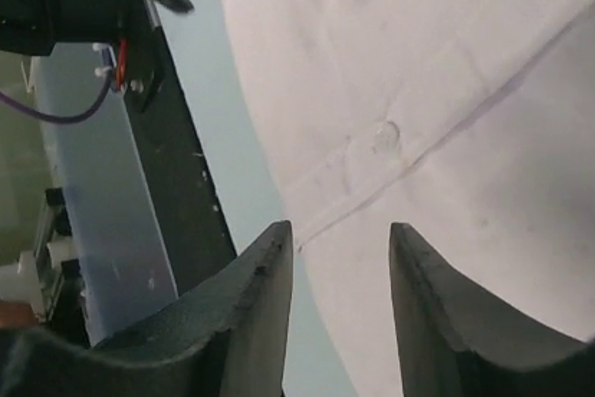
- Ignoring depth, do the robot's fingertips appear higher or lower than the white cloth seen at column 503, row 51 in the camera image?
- lower
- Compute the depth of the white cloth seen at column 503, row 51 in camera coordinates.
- around 18.3 centimeters
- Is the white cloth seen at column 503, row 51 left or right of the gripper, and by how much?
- 5.3 centimeters to the right
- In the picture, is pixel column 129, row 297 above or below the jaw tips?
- below
